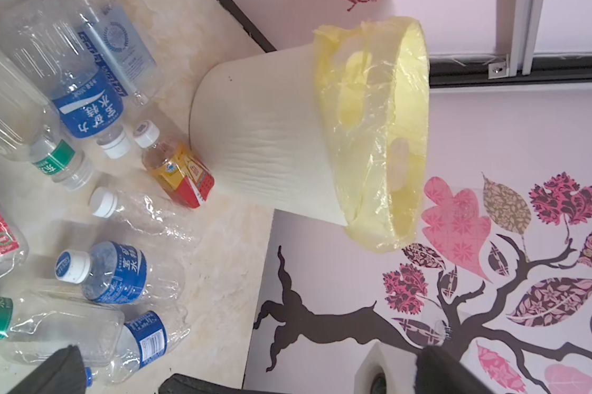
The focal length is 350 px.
For avoiding the blue-labelled bottle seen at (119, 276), which lateral direction is correct for the gripper?
Answer: right
which way from the blue label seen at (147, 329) is the gripper in the image, left or right?
Answer: right
